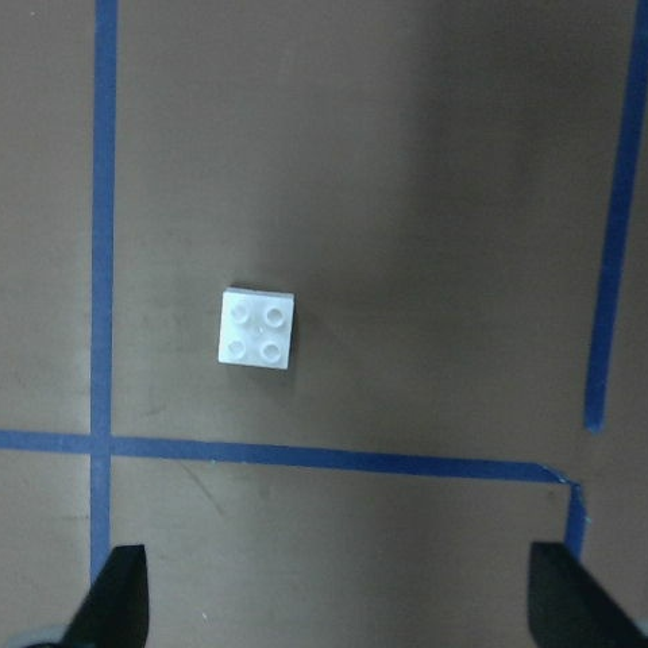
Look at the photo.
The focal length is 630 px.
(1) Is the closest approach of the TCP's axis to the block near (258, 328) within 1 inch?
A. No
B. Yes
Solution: A. No
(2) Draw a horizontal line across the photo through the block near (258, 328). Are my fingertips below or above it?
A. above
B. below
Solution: B. below
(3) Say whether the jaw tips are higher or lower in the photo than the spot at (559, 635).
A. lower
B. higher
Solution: B. higher
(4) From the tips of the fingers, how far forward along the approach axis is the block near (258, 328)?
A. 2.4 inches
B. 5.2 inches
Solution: B. 5.2 inches
